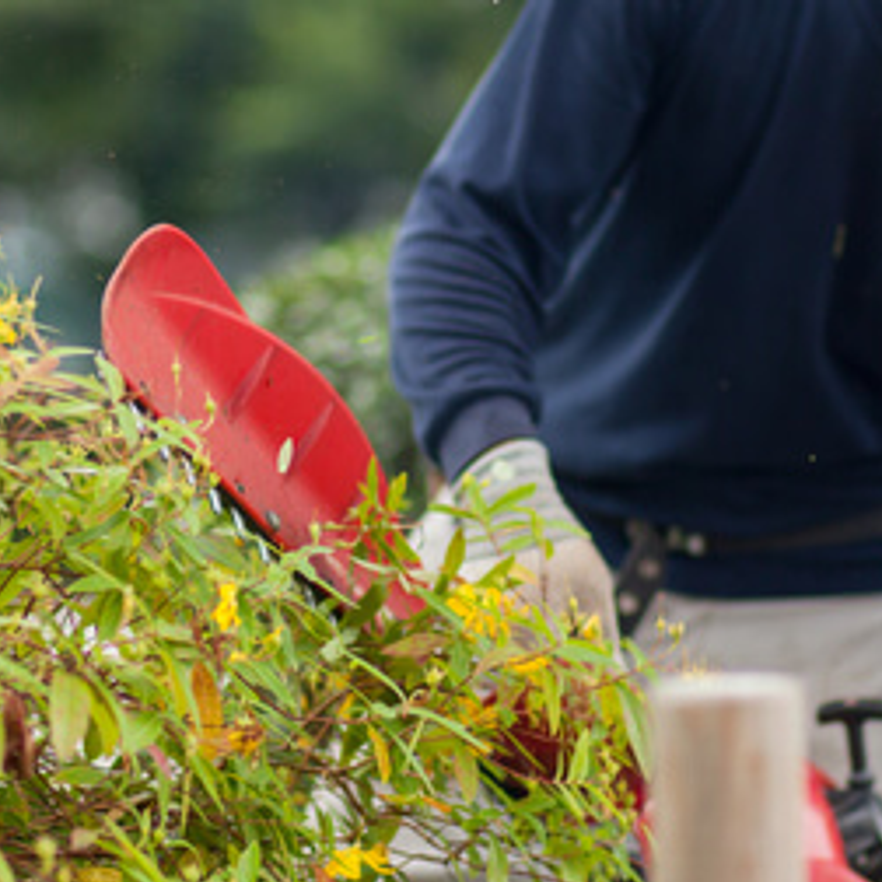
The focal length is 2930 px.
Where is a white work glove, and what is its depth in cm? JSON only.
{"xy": [523, 533], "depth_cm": 203.4}
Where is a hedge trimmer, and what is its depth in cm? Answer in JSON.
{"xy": [334, 491], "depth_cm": 193.6}
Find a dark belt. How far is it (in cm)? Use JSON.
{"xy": [722, 544], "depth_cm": 253.4}
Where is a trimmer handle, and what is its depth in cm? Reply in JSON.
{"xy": [866, 803], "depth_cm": 217.9}
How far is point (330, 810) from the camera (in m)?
1.77
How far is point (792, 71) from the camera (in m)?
2.38
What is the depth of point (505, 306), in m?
2.31
